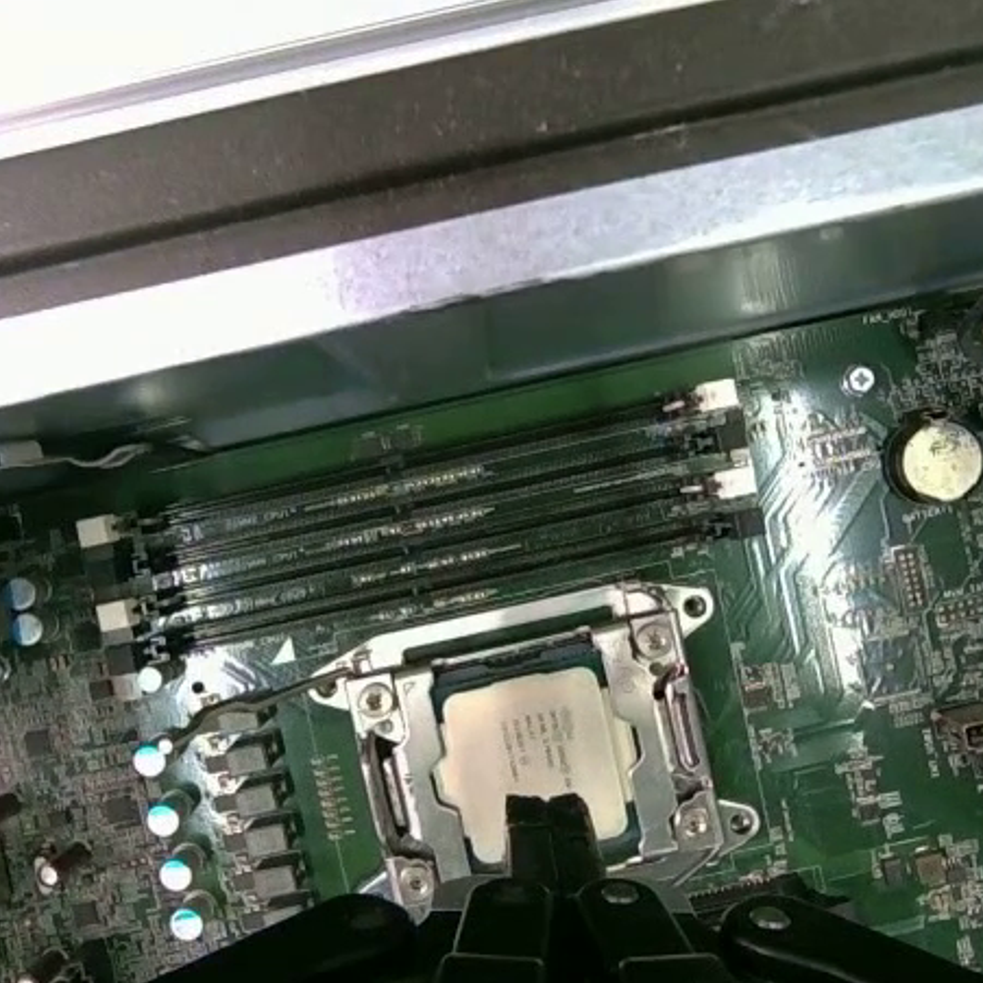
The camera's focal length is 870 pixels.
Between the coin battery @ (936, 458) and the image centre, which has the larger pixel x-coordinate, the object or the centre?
the object

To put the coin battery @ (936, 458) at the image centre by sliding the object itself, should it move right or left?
left

